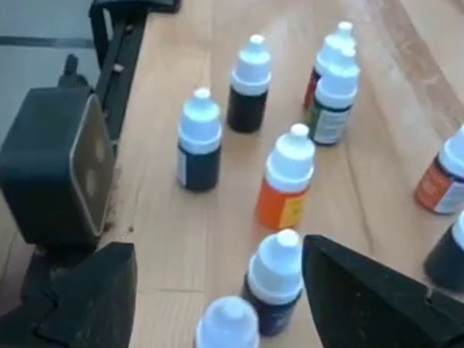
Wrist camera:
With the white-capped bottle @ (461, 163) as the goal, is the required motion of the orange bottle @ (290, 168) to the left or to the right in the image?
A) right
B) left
A
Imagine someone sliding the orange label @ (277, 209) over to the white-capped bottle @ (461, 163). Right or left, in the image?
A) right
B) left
A
